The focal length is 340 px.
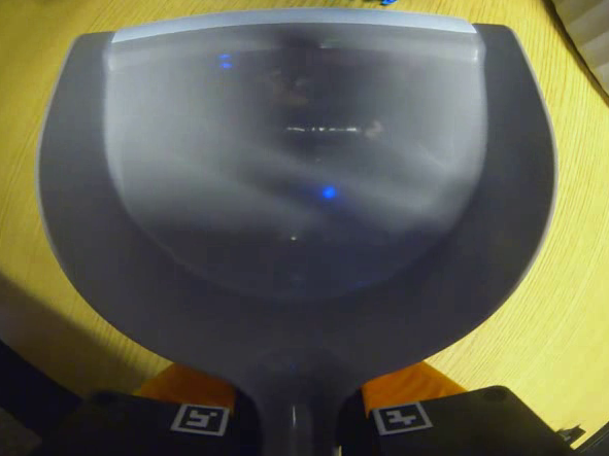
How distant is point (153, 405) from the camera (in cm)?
7.1

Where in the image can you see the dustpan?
[298,183]

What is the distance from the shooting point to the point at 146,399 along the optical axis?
0.239ft

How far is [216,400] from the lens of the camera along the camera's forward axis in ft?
0.28

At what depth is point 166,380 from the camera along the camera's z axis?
91 millimetres
